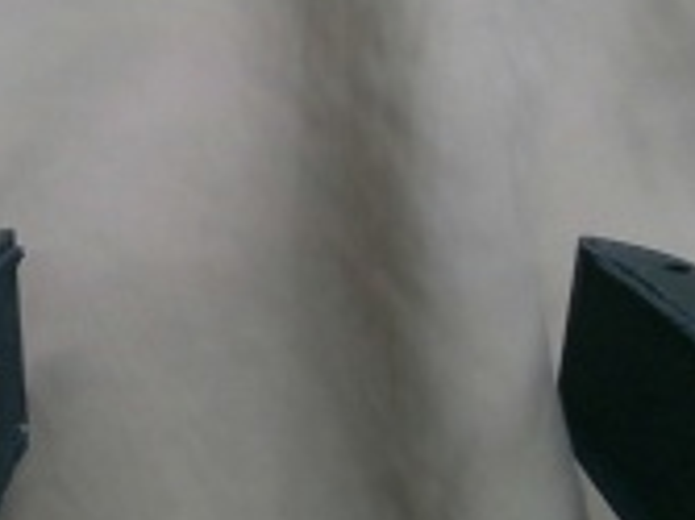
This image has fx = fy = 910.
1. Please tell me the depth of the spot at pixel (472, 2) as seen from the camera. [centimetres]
Roughly 17.3 centimetres.
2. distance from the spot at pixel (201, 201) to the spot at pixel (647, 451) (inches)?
3.4 inches
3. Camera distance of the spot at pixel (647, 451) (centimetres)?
The camera is 9.2 centimetres from the spot at pixel (647, 451).
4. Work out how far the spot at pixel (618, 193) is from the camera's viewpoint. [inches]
The camera is 6.8 inches from the spot at pixel (618, 193).
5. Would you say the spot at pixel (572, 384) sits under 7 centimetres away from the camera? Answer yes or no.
no
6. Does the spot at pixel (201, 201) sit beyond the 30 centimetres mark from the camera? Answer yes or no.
no
